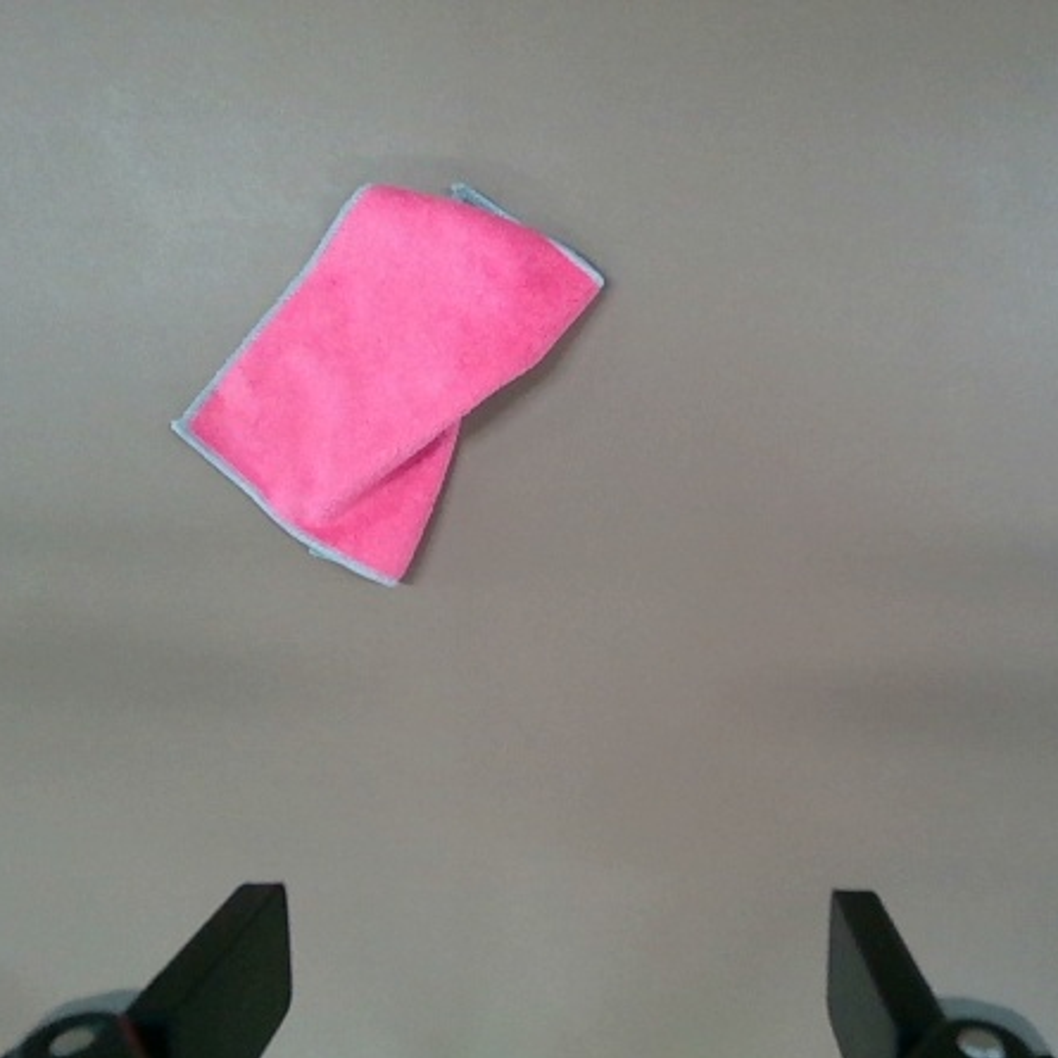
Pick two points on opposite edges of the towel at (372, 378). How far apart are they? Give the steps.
Real size ≈ 22.9 cm
Opposite edges: (276, 518), (493, 203)
Apparent size = sqrt((493 - 276)^2 + (518 - 203)^2) = 383 px
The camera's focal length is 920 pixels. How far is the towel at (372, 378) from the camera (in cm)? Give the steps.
Depth = focal length * real size / apparent size = 920 * 22.9 / 383 = 55.0 cm
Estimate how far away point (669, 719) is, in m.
0.592
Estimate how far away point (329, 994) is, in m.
0.657
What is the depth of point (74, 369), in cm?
55.0
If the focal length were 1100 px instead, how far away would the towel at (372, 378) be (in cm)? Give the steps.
Depth = focal length * real size / apparent size = 1100 * 22.9 / 383 = 65.8 cm
